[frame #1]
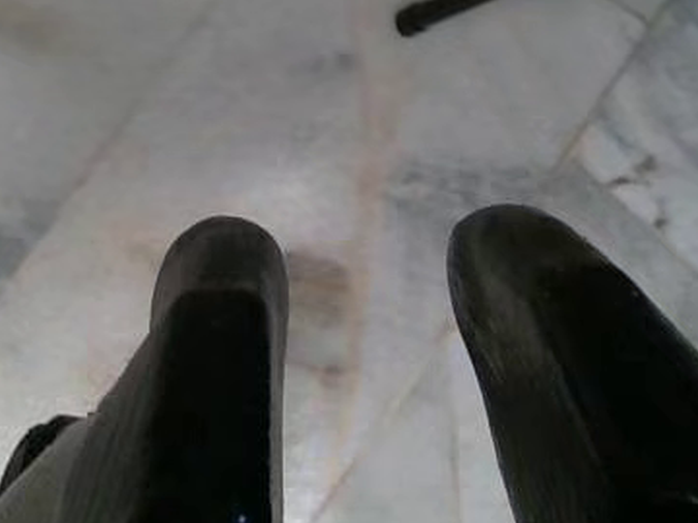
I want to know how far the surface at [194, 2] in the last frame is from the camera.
61.9cm.
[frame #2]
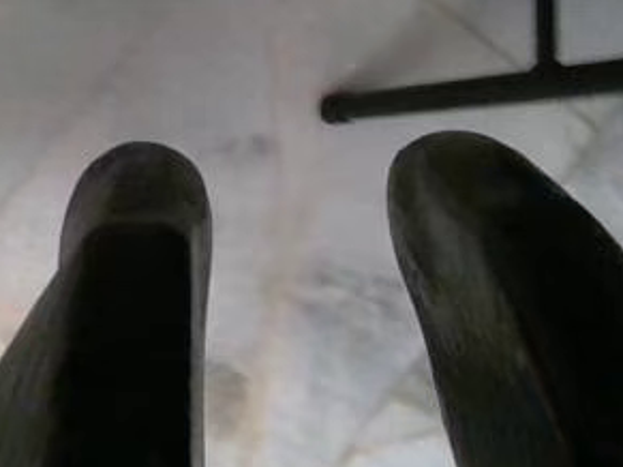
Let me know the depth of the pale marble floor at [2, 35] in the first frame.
60.5cm.
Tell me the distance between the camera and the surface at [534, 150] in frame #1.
65.0cm.
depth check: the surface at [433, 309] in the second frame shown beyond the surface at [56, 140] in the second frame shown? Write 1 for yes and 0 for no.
0
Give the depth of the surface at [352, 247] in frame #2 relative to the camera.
65.8cm.
